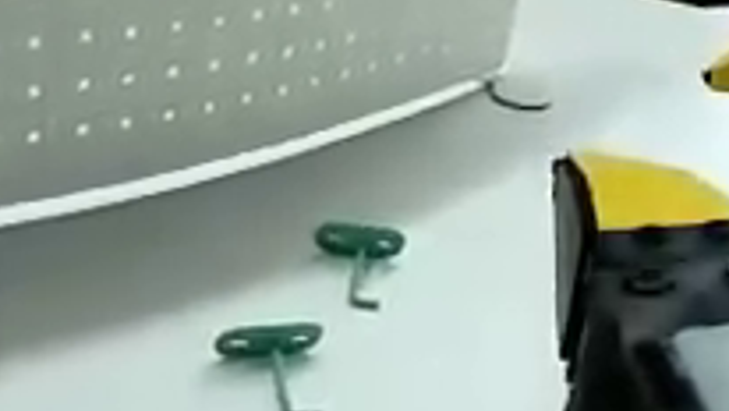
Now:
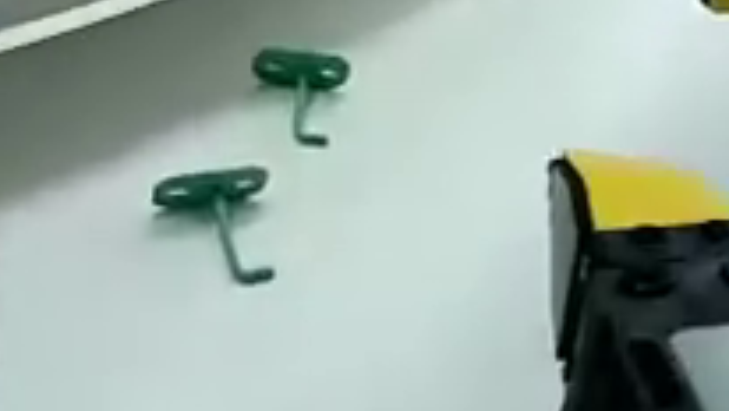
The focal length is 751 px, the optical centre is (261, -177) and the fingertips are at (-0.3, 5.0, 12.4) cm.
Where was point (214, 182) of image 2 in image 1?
[271, 336]
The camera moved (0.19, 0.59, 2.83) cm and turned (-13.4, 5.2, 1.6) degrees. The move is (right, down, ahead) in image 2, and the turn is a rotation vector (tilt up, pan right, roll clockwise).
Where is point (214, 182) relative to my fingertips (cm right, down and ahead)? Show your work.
Match in image 1: (271, 336)
Lens distortion: too large to triangulate
Depth ≈ 25.4 cm
Right of the camera ≈ -1.7 cm
Down from the camera ≈ 13.2 cm
Offset = (right, down, depth) - fingertips = (-1.7, 13.2, 25.4) - (-0.3, 5.0, 12.4) = (-1.4, 8.2, 13.0) cm
Between the fingers? no
